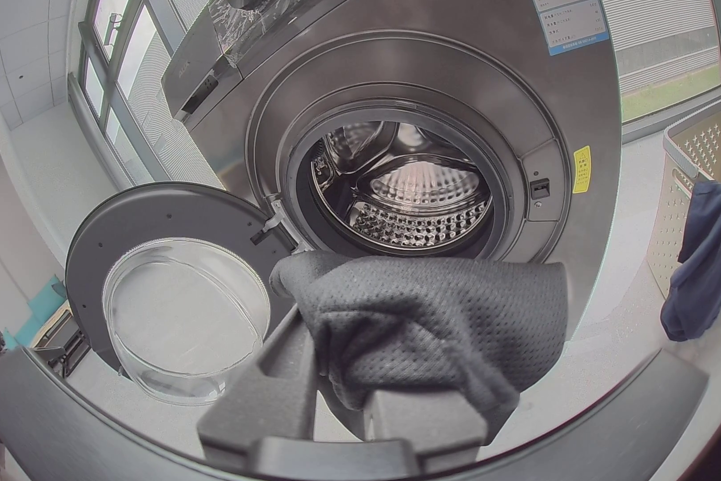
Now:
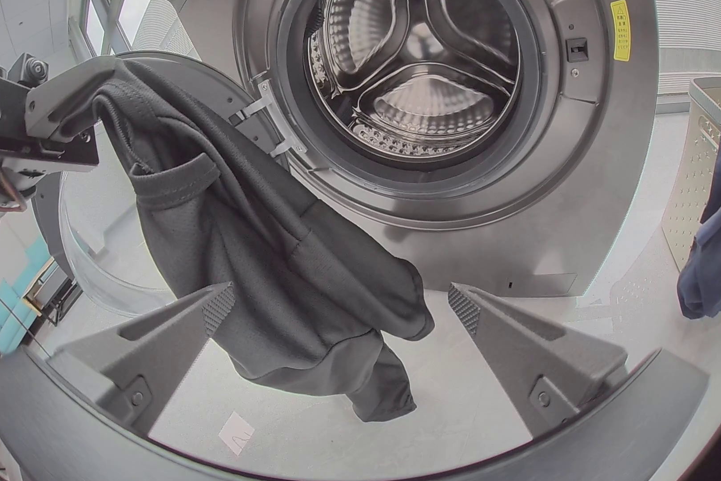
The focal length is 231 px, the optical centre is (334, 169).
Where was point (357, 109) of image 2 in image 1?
[356, 188]
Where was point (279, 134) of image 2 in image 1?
[293, 242]
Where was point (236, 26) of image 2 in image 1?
[248, 156]
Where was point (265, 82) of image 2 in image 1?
[278, 201]
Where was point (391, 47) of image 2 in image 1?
[383, 139]
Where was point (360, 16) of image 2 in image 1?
hidden
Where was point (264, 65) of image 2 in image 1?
[275, 188]
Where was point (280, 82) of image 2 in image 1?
[291, 202]
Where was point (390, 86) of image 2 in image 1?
[384, 170]
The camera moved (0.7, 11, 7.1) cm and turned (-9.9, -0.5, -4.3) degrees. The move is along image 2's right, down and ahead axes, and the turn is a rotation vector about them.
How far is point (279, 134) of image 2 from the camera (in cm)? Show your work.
In image 1: (293, 242)
Lens distortion: small
Corrected for the turn = (293, 242) rotated by (9.9, 0.5, 4.3) degrees = (293, 197)
Disparity in y = 197 − 134 = 63 px
Pixels from centre = 197 − 169 = 28 px
Depth = (focal length × move down − pixels from centre × move ahead) ÷ disparity = (231 × 11 − 28 × 7.1) ÷ 63 = (2541 − 198.8) ÷ 63 = 2342.2 ÷ 63 = 37.2 cm
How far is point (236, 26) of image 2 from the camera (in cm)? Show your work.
In image 1: (248, 156)
Lens distortion: too large to triangulate
Depth ≈ 27.9 cm
